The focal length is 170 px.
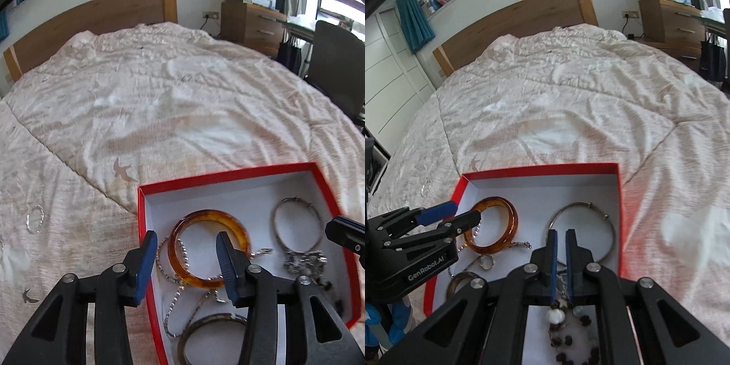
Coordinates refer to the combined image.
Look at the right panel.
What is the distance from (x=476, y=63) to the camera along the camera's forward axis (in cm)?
97.1

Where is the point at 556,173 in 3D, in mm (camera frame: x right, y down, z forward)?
(9, -9, 184)

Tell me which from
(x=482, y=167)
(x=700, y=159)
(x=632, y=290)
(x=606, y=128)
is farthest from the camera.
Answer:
(x=482, y=167)

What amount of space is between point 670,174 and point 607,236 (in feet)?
0.304

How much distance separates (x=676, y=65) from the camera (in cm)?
27.0

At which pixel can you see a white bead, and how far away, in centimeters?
(555, 316), 11.8 centimeters

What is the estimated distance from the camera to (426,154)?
410 millimetres

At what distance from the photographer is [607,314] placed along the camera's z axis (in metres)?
0.045

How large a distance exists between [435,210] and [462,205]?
0.051m

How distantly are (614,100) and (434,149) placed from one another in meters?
0.455

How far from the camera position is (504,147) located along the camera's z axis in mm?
281

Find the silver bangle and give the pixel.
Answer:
(607, 224)

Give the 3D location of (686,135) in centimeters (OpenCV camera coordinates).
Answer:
(18.1, -6.5, 16.7)

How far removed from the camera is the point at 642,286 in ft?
0.187

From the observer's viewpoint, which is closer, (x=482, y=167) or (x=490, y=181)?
(x=490, y=181)

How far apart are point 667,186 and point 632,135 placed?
3.59 inches

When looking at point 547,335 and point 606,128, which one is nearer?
point 547,335

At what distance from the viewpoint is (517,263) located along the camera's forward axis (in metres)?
0.166

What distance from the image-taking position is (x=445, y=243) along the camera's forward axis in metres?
0.104
